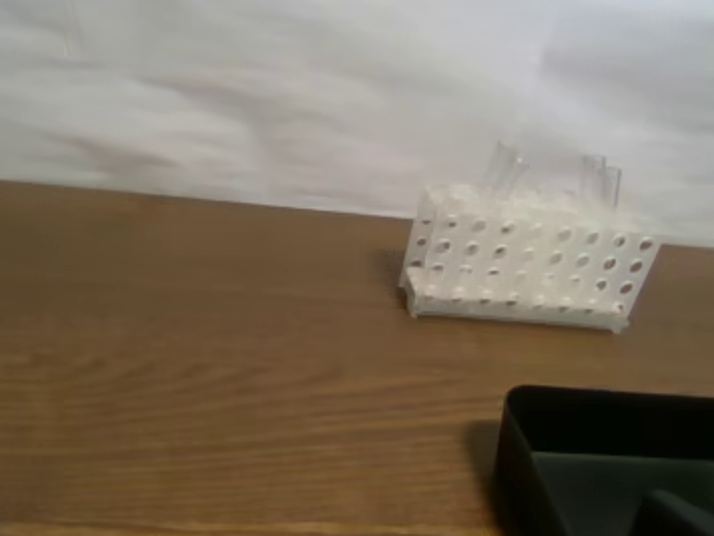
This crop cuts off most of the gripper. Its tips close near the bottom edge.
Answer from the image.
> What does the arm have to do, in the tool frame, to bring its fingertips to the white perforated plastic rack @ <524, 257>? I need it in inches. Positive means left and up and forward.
-5.4, -4.7, 14.9
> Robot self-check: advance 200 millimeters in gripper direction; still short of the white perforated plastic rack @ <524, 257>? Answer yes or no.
Yes
